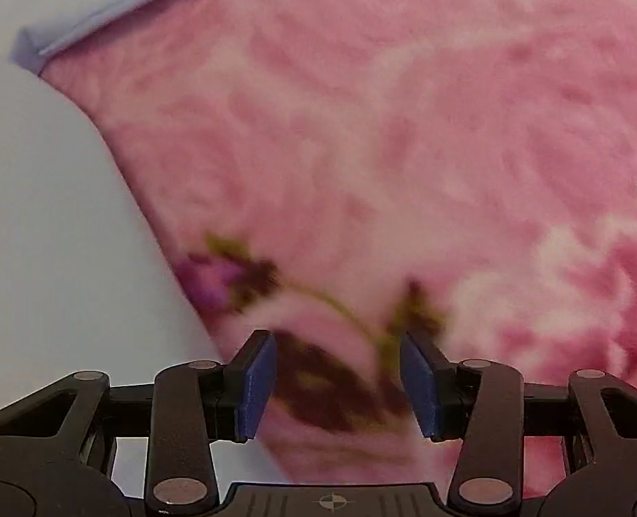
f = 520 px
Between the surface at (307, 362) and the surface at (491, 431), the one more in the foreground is the surface at (491, 431).
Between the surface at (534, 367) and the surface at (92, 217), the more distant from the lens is the surface at (92, 217).
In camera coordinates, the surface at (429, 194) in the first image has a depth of 18.3cm.
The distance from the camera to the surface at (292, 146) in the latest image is 20.3cm.
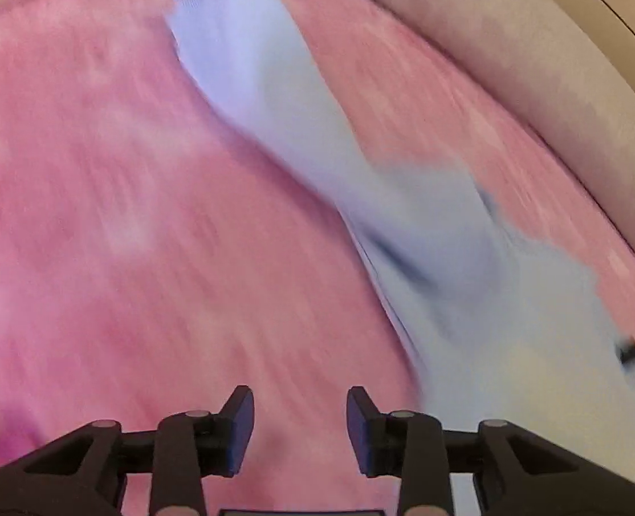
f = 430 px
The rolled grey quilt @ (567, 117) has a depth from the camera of 46.7cm.
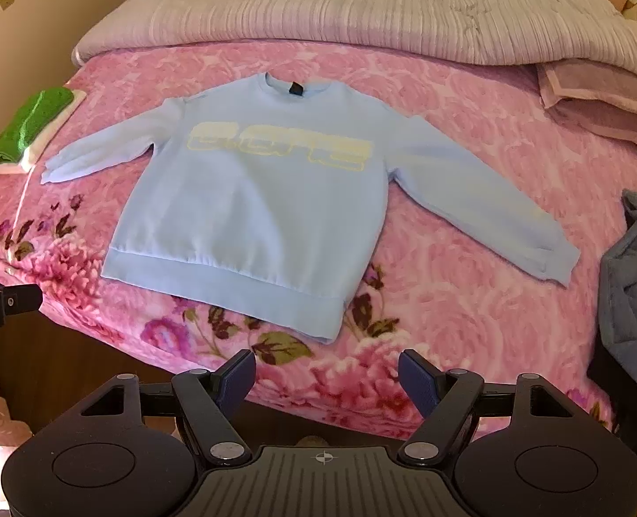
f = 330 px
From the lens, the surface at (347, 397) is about 40.0cm away.
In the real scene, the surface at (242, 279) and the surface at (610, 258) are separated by 65.6cm, point to point.
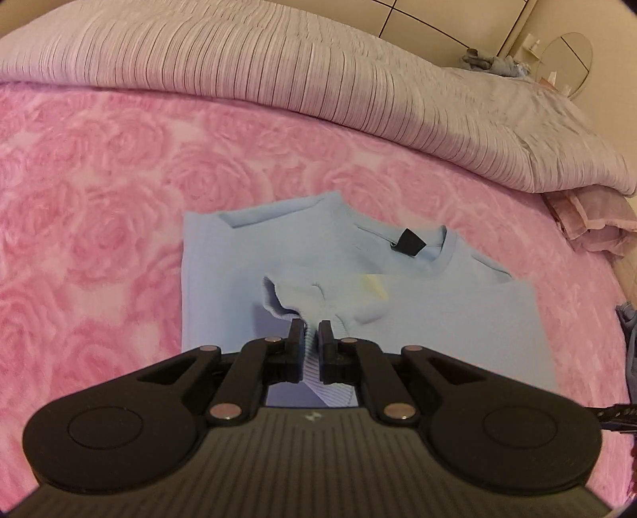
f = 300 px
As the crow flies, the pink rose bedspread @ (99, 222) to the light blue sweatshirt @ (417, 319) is 31.3cm.
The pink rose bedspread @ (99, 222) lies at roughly 22.9cm from the camera.
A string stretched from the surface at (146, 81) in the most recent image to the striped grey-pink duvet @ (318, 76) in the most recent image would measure 26.8cm.
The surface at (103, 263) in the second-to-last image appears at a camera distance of 46.0cm.
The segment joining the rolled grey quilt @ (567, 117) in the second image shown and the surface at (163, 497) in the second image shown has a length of 58.2cm.
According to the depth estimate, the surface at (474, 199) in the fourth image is 46.1cm from the camera.
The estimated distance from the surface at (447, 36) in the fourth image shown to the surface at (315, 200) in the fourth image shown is 176.1cm.
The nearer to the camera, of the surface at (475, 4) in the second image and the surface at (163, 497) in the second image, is the surface at (163, 497) in the second image.
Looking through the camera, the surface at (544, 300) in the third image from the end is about 33.4cm away.
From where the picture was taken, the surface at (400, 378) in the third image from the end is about 22.7cm away.
